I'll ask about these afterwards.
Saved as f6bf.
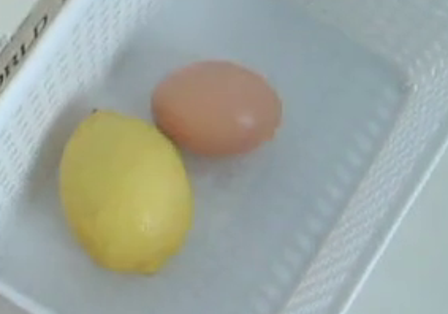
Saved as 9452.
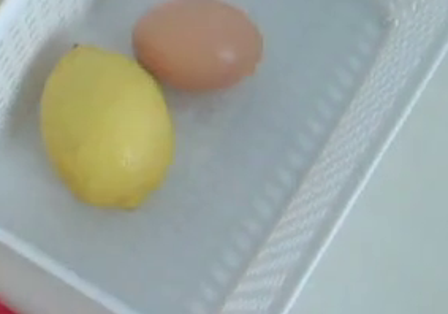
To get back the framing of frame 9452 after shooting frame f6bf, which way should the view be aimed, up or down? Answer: Down
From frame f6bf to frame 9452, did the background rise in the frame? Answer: Yes
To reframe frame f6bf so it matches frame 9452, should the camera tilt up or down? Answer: Down
